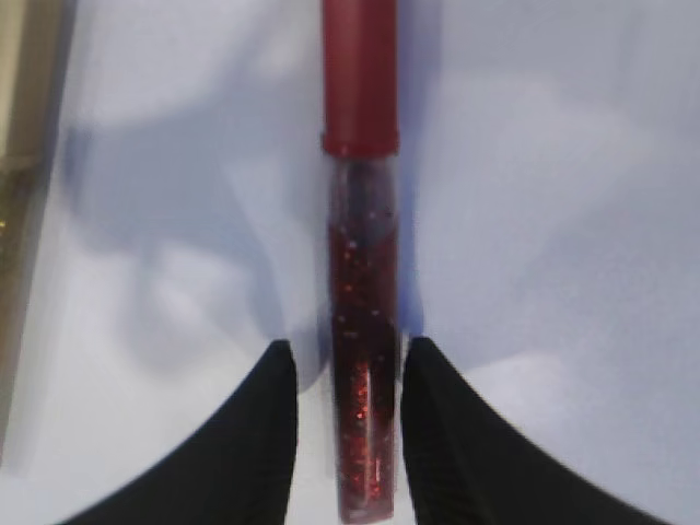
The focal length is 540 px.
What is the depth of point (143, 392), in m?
0.132
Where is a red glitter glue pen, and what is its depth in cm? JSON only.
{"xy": [361, 137], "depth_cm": 9.1}
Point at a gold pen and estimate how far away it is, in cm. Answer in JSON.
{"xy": [30, 22], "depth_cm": 8.8}
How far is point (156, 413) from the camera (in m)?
0.135
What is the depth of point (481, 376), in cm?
12.5
